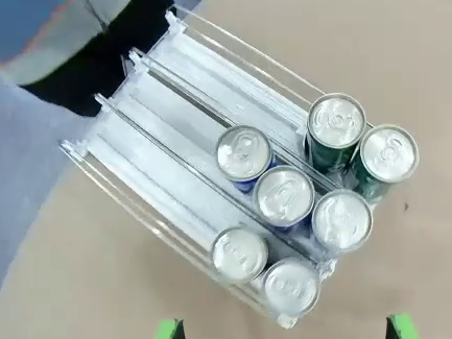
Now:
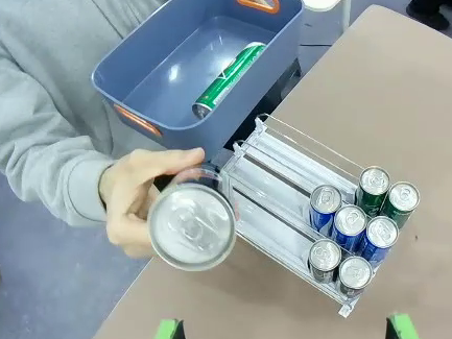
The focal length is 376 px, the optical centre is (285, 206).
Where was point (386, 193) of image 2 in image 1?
[357, 145]
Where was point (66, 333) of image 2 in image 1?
hidden
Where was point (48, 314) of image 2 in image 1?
[1, 255]
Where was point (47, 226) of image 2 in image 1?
out of view
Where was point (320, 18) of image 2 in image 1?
out of view
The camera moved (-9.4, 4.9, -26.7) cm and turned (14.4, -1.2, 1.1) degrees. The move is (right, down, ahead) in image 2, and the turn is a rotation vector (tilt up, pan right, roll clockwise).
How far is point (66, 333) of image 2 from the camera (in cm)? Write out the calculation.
Same point in image 1: hidden, so can't triangulate
Depth by eye ≈ 153.2 cm
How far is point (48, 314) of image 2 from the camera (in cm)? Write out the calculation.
Same point in image 1: (1, 255)
Lens distortion: too large to triangulate
Depth by eye ≈ 156.8 cm
